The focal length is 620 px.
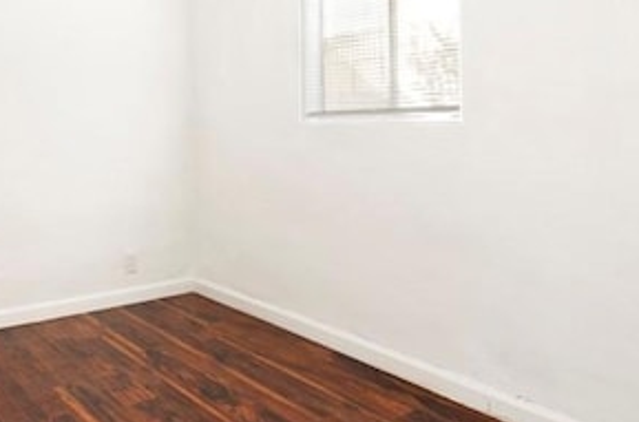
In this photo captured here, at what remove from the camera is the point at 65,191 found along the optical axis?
338 cm

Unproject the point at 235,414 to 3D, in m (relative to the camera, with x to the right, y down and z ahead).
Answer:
(-0.34, 0.75, 2.44)

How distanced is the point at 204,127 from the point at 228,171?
0.37m

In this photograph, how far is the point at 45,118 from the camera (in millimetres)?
3248

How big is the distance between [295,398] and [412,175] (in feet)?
3.37

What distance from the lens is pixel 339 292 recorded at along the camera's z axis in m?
3.14

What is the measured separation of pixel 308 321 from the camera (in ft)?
10.9

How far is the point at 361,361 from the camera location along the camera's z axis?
3.04 m

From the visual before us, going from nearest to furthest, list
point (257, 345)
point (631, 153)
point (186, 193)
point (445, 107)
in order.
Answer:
point (631, 153) → point (445, 107) → point (257, 345) → point (186, 193)

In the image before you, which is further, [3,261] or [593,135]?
[3,261]

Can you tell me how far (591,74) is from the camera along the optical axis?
2.17 meters

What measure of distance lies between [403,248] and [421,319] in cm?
29

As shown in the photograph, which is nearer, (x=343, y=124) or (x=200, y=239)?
(x=343, y=124)

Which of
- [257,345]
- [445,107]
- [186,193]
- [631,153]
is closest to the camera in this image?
[631,153]

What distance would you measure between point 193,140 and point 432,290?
75.0 inches

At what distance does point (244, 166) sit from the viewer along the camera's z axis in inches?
142

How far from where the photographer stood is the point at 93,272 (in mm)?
3568

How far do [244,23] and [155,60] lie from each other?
25.7 inches

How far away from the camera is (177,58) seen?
12.5ft

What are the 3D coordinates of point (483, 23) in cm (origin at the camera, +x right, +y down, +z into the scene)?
(61, -73, 242)

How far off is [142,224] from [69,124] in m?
0.78

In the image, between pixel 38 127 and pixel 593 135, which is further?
pixel 38 127

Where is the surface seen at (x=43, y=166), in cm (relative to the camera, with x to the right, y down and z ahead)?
(-156, -24, 327)
